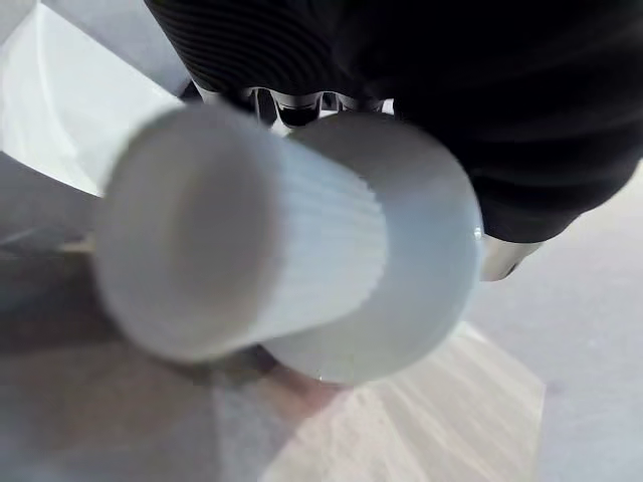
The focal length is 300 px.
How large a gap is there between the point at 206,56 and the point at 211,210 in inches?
2.42

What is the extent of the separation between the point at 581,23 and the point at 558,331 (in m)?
0.581

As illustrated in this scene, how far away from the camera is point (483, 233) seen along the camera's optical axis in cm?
6.4

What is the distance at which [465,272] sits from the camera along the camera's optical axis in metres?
0.052

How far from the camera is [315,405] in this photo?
0.049m

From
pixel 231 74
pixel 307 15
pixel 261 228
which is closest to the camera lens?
pixel 261 228

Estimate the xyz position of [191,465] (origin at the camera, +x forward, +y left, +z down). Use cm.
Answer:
(3.3, 1.6, 2.4)

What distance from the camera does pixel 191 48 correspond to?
7.4 cm

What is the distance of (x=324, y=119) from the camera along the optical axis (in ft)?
0.191

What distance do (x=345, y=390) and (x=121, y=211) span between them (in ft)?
0.179

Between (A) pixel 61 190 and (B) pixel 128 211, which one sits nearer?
(B) pixel 128 211

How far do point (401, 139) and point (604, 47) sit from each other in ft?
0.097

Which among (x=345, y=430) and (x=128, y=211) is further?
(x=345, y=430)

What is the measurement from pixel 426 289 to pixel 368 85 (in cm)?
4.3

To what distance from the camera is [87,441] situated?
31mm

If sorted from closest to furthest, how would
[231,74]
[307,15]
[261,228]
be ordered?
1. [261,228]
2. [307,15]
3. [231,74]

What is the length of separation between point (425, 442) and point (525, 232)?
7.1 cm

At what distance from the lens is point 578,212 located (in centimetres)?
6.2

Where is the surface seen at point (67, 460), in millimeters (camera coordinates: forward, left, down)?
(30, 27, 21)

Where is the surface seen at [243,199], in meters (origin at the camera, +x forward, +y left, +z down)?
(0.030, 0.009, -0.005)

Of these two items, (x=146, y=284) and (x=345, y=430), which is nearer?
(x=146, y=284)

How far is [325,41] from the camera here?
0.175 feet

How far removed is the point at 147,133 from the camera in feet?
0.119
